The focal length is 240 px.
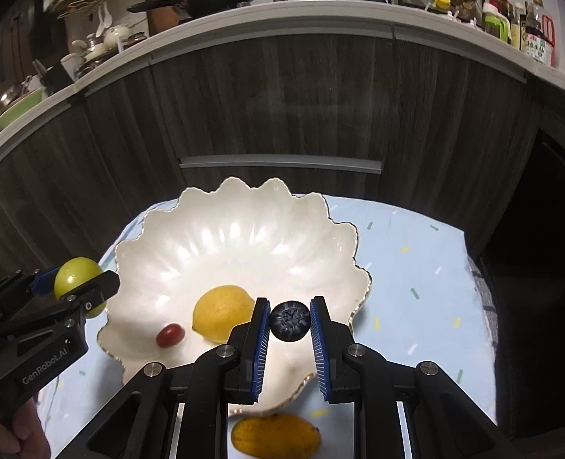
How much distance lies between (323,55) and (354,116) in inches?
6.21

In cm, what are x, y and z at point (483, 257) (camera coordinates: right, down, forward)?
(65.2, 8.2, 58.4)

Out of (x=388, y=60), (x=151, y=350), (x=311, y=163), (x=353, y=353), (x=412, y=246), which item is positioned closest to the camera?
(x=353, y=353)

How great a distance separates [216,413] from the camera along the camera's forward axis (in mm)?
45

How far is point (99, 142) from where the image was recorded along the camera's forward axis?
2.205 ft

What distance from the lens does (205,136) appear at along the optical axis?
1.997 ft

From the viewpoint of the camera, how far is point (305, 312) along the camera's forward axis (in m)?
0.113

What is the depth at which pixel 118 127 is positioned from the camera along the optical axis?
61.9 cm

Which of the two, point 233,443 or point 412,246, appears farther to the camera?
point 412,246

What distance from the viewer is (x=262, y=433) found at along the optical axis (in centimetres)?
14.0

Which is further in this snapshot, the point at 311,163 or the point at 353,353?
the point at 311,163

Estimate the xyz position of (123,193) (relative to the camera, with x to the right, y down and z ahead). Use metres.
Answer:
(-0.663, -0.158, 0.846)

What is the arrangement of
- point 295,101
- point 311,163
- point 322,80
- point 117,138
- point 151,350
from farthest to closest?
point 117,138 → point 311,163 → point 295,101 → point 322,80 → point 151,350

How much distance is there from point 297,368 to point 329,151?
1.671 feet

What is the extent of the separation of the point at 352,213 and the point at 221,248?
0.643 feet

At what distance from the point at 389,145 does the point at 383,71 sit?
0.181 m

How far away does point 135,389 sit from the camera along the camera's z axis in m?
0.049

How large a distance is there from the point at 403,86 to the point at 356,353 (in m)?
0.538

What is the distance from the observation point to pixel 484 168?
0.459 meters

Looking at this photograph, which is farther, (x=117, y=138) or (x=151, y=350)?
(x=117, y=138)

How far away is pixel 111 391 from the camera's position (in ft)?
0.586

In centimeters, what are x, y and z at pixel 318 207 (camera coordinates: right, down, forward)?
(4.1, -2.5, 27.6)

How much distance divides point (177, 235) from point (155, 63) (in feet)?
1.674
